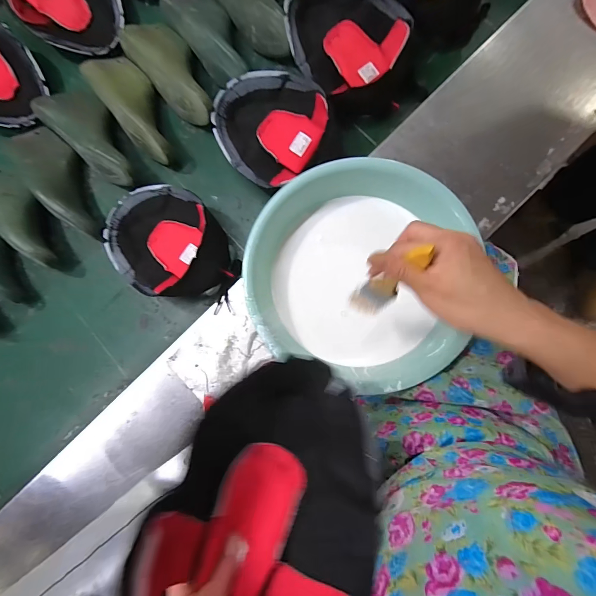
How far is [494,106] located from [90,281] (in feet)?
2.54

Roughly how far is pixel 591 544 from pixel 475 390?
245mm

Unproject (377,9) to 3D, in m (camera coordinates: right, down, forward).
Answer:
(0.131, -0.479, 0.549)

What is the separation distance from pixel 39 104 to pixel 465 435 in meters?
0.83

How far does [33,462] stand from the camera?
58.5cm

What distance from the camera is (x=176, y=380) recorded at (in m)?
0.55

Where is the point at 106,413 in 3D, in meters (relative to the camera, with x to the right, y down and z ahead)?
(-0.324, 0.194, 0.559)

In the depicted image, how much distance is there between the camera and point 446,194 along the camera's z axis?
0.43m

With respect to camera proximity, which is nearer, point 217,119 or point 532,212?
point 217,119

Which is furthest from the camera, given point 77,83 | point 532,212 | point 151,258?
point 532,212

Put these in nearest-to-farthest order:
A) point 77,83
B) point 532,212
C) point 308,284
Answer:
point 308,284 → point 77,83 → point 532,212

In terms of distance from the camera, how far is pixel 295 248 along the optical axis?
50.3 cm

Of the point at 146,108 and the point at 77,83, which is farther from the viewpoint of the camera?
the point at 77,83

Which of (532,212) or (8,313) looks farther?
(532,212)

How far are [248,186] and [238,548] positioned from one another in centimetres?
53.1

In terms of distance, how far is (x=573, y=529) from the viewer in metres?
0.17

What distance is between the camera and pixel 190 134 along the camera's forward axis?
629 millimetres

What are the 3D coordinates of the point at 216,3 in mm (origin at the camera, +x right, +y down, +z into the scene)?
(-153, -556, 625)

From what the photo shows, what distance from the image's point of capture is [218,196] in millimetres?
605

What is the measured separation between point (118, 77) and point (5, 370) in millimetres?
574

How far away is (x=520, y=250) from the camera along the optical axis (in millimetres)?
1350

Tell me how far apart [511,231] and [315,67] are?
3.790 ft

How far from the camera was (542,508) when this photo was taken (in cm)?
18.8
